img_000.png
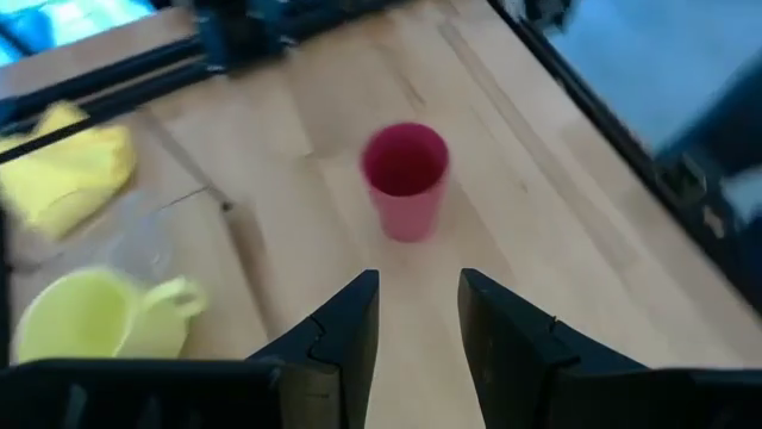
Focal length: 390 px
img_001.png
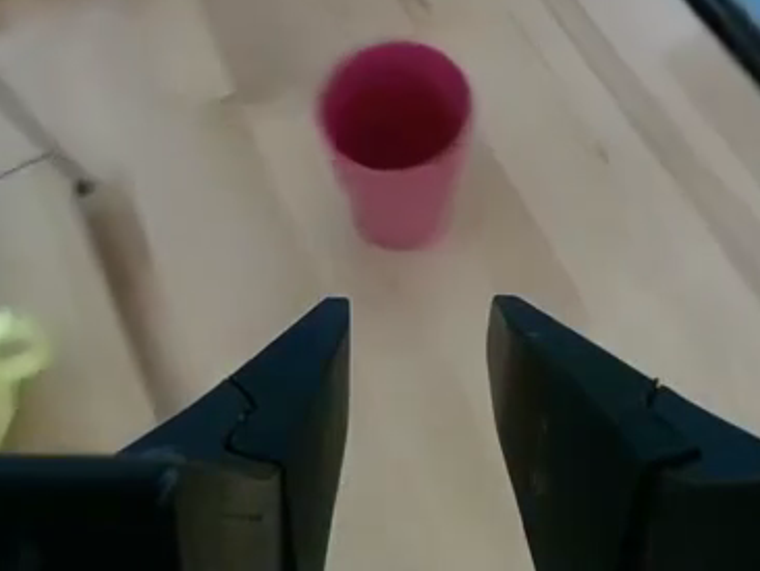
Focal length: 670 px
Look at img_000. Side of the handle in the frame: left.
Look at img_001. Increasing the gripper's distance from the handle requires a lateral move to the right.
